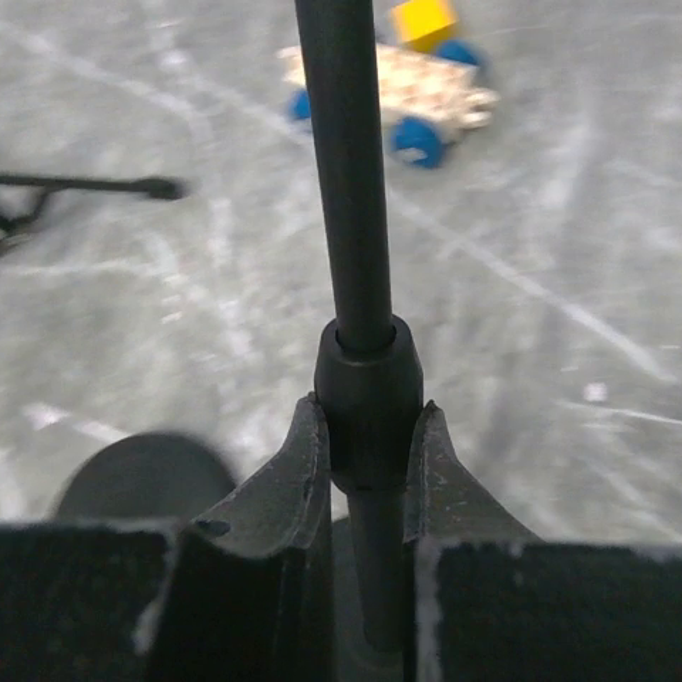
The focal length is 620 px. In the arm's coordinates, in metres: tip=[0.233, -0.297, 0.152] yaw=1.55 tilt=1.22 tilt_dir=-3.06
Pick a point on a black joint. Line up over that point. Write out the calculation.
Black joint: pixel (365, 382)
Where the gripper would land: (386, 416)
Offset right in the picture ~ 0.004 m
Offset up in the picture ~ 0.001 m
Picture right, in the arm's axes = (cos(yaw), sin(yaw)) = (cos(1.55), sin(1.55)) = (0.021, 1.000)
Picture up, in the arm's axes = (-sin(yaw), cos(yaw)) = (-1.000, 0.021)
Move = offset right * picture right + offset up * picture up = 0.004 * (0.021, 1.000) + 0.001 * (-1.000, 0.021) = (-0.001, 0.004) m
New position = tip + move = (0.233, -0.297) + (-0.001, 0.004) = (0.232, -0.293) m
Length of the move = sqrt((-0.001)**2 + 0.004**2) = 0.004 m
Already lined up (within 0.02 m)? 0.004 < 0.02, so yes
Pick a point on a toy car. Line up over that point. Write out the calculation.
Toy car: pixel (432, 100)
Where the gripper would land: (386, 416)
Offset right in the picture ~ -0.014 m (measured in the arm's xy plane; from this camera angle, the point appears right of the landing spot)
Offset up in the picture ~ 0.178 m
Picture right, in the arm's axes = (cos(yaw), sin(yaw)) = (cos(1.55), sin(1.55)) = (0.021, 1.000)
Picture up, in the arm's axes = (-sin(yaw), cos(yaw)) = (-1.000, 0.021)
Move = offset right * picture right + offset up * picture up = -0.014 * (0.021, 1.000) + 0.178 * (-1.000, 0.021) = (-0.178, -0.010) m
New position = tip + move = (0.233, -0.297) + (-0.178, -0.010) = (0.055, -0.307) m
Length of the move = sqrt((-0.178)**2 + (-0.010)**2) = 0.178 m
Already lined up (within 0.02 m)? 0.178 >= 0.02, so no
